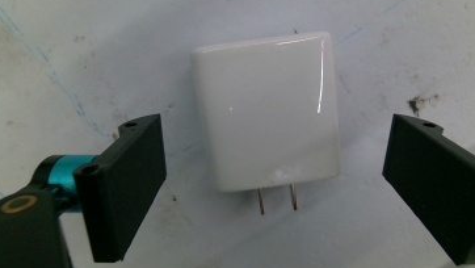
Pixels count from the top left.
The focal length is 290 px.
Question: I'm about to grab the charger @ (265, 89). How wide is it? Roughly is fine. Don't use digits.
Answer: Forty-two millimetres

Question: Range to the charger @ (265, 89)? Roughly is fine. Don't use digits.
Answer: Eighty-seven millimetres

